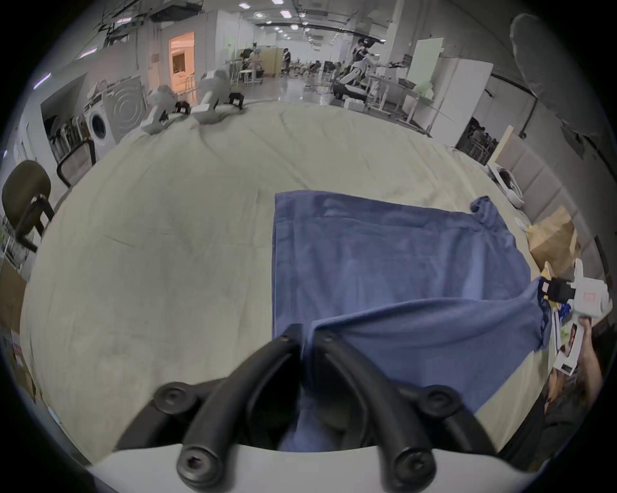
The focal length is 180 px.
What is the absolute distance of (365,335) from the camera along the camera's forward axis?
5.77 inches

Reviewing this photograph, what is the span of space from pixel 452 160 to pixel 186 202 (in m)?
0.872

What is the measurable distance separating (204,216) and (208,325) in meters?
0.136

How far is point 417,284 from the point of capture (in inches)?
7.50

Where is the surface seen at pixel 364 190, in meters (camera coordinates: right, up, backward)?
(0.092, 0.094, -0.281)

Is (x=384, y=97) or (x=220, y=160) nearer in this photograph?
(x=220, y=160)

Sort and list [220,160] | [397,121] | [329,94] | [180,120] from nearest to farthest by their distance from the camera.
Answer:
[220,160]
[180,120]
[397,121]
[329,94]

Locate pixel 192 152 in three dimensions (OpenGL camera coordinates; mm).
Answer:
(-239, 197, -296)

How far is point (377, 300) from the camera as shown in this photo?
172 millimetres

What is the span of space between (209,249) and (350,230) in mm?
166

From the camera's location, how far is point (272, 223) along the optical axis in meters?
0.213

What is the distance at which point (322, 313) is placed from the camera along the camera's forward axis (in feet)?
0.520

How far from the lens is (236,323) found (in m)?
0.144

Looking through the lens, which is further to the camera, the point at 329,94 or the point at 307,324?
the point at 329,94

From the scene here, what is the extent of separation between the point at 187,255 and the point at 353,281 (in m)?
0.182

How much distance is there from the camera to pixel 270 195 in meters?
0.241

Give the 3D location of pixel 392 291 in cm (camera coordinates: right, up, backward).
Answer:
(9.1, -4.8, -18.1)

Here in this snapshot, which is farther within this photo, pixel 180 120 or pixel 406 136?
pixel 406 136

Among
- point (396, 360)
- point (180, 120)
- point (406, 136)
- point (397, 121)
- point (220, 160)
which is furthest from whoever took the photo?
point (397, 121)

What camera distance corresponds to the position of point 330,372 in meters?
0.074

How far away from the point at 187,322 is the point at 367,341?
0.544ft

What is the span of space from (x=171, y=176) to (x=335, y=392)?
36.6cm

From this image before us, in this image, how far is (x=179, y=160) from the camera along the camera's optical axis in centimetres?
27.7
